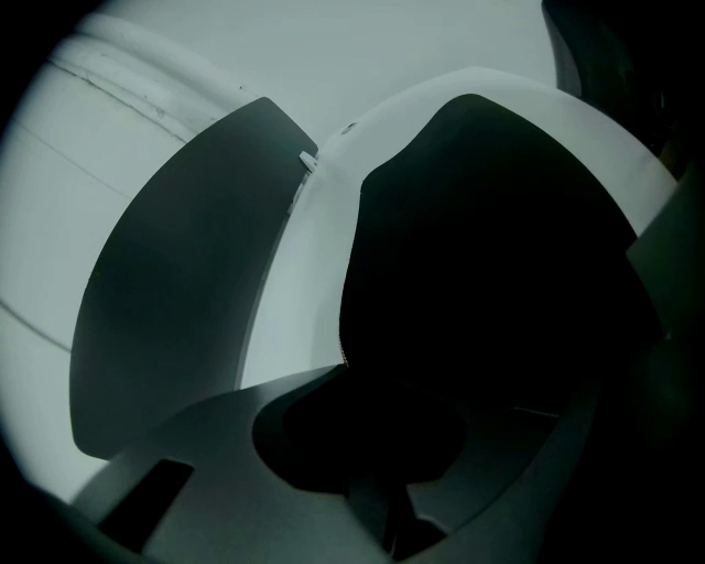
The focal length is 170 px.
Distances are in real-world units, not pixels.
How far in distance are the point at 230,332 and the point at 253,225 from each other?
0.195 meters

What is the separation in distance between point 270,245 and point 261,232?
0.096 ft

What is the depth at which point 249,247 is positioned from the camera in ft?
0.882

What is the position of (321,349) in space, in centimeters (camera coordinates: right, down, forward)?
(-3.1, 6.4, 15.4)

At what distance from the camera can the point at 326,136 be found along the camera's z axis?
0.505 m

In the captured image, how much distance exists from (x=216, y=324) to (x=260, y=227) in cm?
19.2

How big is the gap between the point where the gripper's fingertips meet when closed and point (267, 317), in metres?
0.194

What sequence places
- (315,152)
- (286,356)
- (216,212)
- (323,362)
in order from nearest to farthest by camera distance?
(323,362), (286,356), (216,212), (315,152)

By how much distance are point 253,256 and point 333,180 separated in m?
0.212

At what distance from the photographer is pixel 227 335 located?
0.222 meters

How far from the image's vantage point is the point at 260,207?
0.288 m

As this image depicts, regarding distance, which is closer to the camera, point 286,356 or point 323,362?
point 323,362

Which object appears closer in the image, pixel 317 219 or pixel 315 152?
pixel 317 219

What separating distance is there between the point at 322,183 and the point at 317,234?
0.536ft

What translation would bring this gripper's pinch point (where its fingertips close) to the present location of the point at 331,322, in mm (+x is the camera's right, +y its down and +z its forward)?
(-30, -16, 51)

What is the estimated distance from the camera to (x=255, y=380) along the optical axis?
0.664ft

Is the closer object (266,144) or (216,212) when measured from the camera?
(216,212)

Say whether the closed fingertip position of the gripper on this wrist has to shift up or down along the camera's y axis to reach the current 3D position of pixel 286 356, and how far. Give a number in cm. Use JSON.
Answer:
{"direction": "down", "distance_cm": 3.2}

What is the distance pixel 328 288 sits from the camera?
183 millimetres

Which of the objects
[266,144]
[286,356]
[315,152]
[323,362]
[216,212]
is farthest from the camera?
[315,152]

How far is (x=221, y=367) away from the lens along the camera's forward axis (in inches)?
8.04

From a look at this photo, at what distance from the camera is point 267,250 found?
0.299 metres

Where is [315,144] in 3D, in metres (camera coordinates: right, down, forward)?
(-0.119, -0.439, 0.425)

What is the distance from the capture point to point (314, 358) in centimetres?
15.5

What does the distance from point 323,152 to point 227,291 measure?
50.0 cm

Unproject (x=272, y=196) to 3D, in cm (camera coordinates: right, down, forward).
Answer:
(-17.2, -18.8, 31.1)
